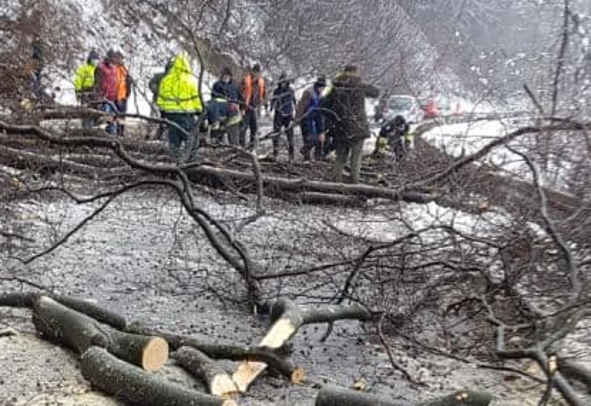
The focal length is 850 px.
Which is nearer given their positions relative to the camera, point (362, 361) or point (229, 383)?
point (229, 383)

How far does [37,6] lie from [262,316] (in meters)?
13.8

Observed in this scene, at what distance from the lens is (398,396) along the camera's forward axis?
5325 millimetres

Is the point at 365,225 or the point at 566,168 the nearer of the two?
the point at 566,168

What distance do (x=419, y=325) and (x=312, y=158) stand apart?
707 cm

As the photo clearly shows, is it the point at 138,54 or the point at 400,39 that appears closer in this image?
the point at 138,54

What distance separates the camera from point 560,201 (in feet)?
23.3

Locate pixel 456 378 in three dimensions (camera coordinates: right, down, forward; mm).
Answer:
(1047, 1152, 5767)

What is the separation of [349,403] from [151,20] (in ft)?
64.6

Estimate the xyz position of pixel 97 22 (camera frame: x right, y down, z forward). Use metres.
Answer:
(-4.93, -4.51, 20.65)

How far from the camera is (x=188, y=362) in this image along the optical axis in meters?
4.81

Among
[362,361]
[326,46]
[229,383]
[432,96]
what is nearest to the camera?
[229,383]

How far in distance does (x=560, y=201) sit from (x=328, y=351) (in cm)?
238

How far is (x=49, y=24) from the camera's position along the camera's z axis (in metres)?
18.4

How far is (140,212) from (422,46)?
24.3m

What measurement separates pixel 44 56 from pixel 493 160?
33.3ft

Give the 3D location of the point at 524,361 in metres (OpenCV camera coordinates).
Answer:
(1.55, 1.07, 6.02)

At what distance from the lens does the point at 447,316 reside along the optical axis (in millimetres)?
6725

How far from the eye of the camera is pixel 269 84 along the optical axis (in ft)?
52.0

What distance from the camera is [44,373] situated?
4553 mm

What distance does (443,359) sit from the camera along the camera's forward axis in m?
6.12

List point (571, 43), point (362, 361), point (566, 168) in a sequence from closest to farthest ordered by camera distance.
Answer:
point (362, 361) → point (566, 168) → point (571, 43)

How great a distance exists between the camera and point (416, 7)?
34.3 metres
